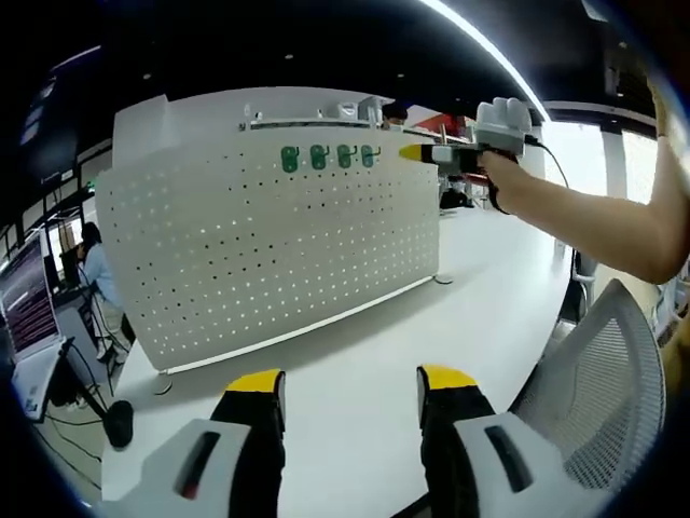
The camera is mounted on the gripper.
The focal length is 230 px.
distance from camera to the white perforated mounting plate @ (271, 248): 35.8 centimeters
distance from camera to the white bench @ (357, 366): 33.0 centimeters
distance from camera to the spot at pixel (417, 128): 285.1 centimeters
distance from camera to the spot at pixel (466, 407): 6.4 centimeters
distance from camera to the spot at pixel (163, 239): 25.9 centimeters
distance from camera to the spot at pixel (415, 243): 53.0 centimeters
